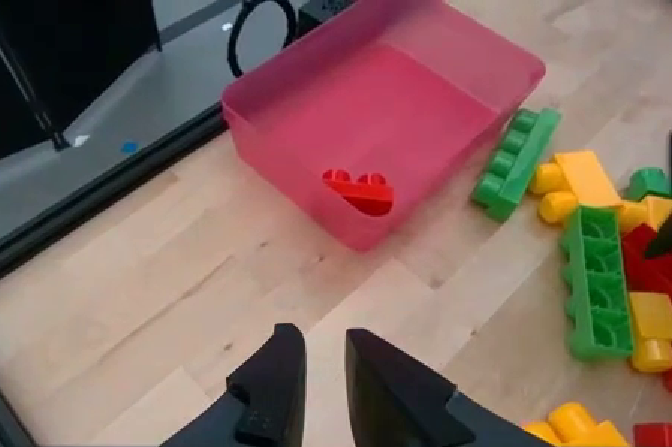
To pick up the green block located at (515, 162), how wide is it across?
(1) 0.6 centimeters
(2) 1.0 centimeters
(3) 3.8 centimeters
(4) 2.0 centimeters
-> (3)
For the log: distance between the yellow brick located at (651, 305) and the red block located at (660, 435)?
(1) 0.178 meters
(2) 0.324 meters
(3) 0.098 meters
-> (3)
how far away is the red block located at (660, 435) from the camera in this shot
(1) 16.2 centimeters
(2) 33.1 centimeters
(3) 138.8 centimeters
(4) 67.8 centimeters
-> (2)
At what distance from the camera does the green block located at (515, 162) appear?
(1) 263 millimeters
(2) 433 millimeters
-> (2)
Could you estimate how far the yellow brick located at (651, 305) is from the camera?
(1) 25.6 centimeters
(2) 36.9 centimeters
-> (2)
